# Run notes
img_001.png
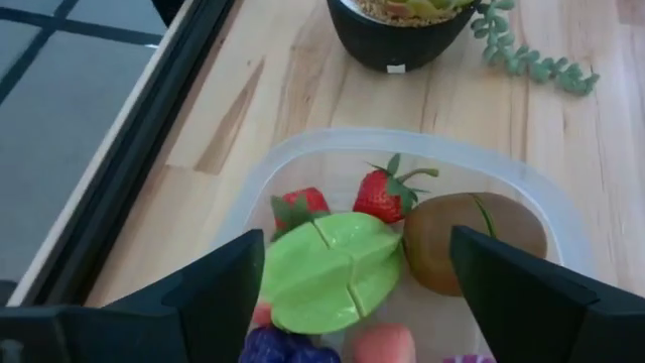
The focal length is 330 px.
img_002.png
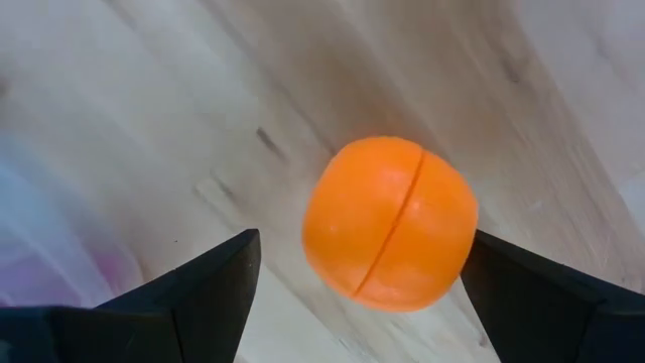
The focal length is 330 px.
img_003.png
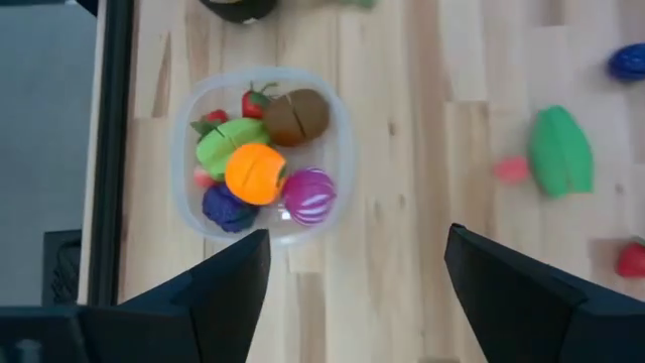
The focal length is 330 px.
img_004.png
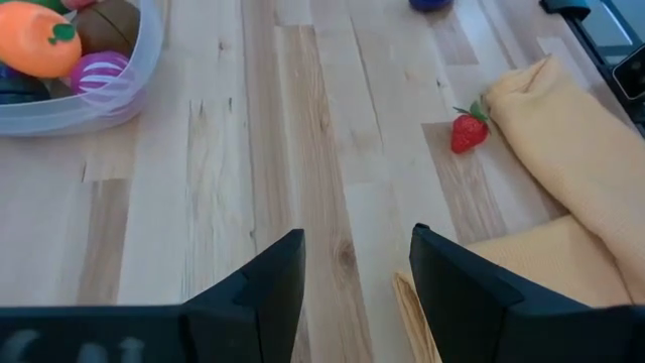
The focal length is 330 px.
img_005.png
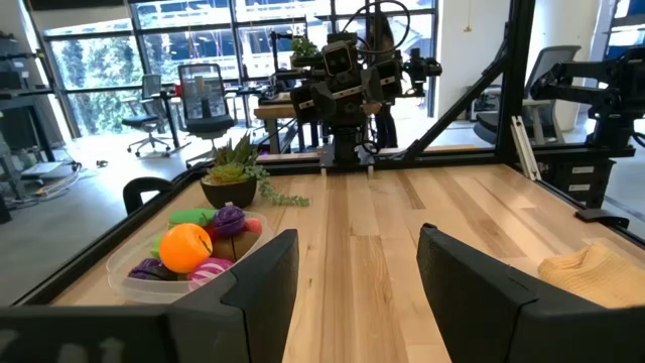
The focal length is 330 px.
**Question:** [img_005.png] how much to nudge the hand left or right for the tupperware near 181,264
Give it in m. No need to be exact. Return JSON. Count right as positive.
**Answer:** {"right_m": -0.16}

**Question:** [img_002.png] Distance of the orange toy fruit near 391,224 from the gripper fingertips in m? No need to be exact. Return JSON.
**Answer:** {"value_m": 0.03}

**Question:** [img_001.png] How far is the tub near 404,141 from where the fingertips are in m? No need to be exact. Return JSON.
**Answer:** {"value_m": 0.09}

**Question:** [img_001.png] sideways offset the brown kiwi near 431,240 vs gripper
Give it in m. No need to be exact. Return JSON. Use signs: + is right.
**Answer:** {"right_m": 0.04}

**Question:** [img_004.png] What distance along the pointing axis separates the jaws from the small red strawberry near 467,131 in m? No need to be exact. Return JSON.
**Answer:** {"value_m": 0.19}

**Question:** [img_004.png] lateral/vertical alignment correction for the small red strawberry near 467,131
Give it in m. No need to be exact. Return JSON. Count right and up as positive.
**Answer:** {"right_m": 0.12, "up_m": 0.00}

